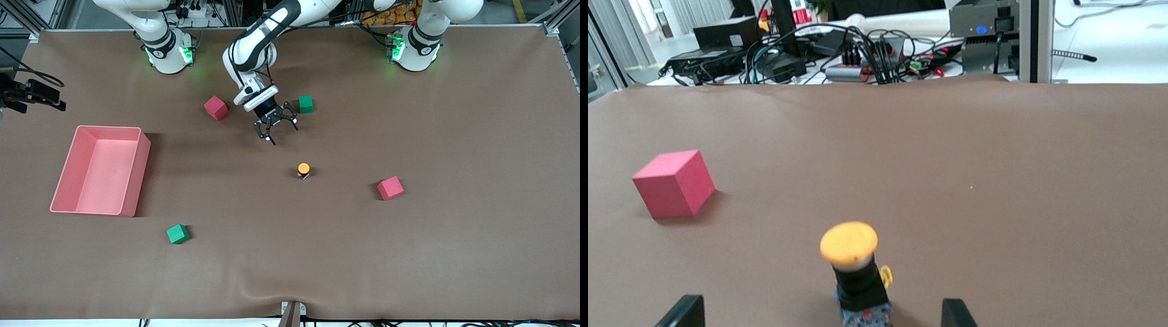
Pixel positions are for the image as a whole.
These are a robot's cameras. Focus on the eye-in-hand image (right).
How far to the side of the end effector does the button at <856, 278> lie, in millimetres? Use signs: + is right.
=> +15
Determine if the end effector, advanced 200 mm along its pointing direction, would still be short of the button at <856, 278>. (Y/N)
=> N
